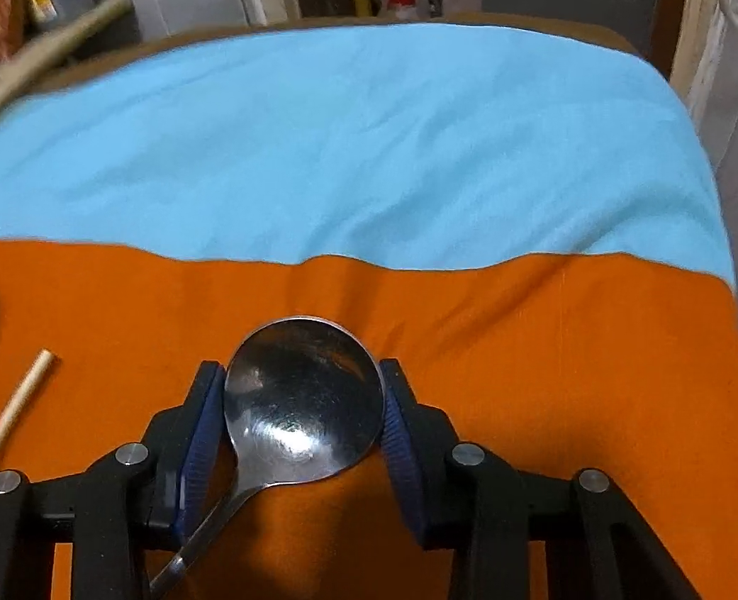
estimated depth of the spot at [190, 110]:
0.190 m
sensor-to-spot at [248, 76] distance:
0.196 m
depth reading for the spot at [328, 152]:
0.173 m
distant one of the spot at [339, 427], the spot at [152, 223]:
the spot at [152, 223]
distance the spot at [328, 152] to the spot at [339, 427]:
0.114 m
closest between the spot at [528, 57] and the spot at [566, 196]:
the spot at [566, 196]
